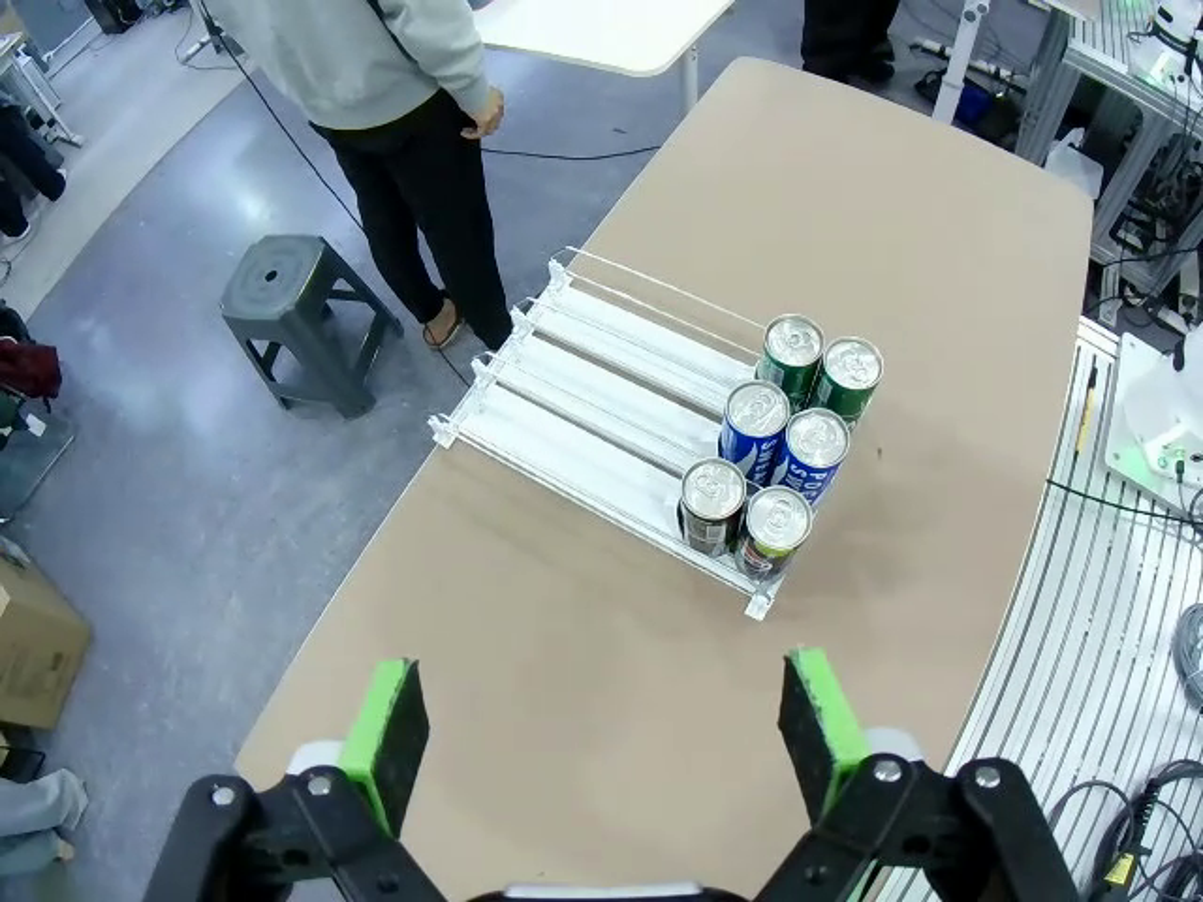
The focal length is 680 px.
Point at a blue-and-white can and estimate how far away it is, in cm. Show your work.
Pixel: (758, 404)
Edges: (724, 424), (782, 438)
Apparent size = √((782 − 724)² + (438 − 424)²) = 60 px
Real size ≈ 4.8 cm
Distance from the camera = focal length × real size / apparent size = 680 × 4.8 / 60 = 54.4 cm
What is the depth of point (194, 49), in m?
2.85
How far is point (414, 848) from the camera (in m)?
0.54
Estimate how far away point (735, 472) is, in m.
0.53
